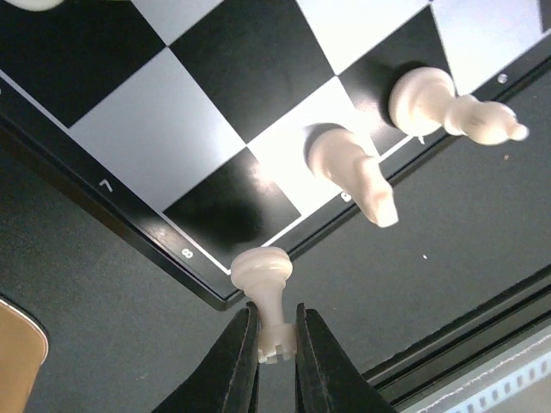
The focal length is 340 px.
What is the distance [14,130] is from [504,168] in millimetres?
180

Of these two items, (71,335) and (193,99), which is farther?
(71,335)

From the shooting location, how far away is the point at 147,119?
0.279 feet

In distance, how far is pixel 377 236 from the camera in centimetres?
14.8

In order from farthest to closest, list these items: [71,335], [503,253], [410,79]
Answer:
[503,253] > [71,335] > [410,79]

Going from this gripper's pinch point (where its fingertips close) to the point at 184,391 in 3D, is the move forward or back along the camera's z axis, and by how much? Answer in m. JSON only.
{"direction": "back", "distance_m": 0.043}

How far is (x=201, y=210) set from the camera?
10.2cm

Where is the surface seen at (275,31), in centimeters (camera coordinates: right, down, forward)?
(0.0, -4.4, 8.3)

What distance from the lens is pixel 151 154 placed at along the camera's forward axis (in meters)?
0.090

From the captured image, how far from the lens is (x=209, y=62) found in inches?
3.25

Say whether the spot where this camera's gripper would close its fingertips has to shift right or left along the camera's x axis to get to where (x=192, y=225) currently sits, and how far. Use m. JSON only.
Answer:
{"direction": "left", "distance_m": 0.027}

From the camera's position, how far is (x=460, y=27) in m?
0.096

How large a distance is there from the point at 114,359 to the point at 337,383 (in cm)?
12.2

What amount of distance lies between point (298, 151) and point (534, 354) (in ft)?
0.859

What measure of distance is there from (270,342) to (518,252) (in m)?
0.168

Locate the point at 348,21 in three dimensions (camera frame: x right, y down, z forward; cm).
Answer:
(1.8, -4.9, 8.7)

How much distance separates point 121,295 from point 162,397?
0.068m

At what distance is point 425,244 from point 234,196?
10.3 cm

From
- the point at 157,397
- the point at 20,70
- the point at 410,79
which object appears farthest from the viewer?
the point at 157,397

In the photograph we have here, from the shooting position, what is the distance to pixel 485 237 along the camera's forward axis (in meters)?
0.170

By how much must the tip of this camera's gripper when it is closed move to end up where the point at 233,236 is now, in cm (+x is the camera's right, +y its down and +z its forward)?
(-1.5, -2.4, 1.4)

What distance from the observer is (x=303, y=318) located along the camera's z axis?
3.17 inches

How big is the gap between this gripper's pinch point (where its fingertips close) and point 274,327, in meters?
0.009

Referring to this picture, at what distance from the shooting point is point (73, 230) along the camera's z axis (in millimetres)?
109

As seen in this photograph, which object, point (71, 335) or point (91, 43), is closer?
point (91, 43)

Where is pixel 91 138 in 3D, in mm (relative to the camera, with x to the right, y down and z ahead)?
(-46, -18, 84)

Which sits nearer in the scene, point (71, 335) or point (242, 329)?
point (242, 329)
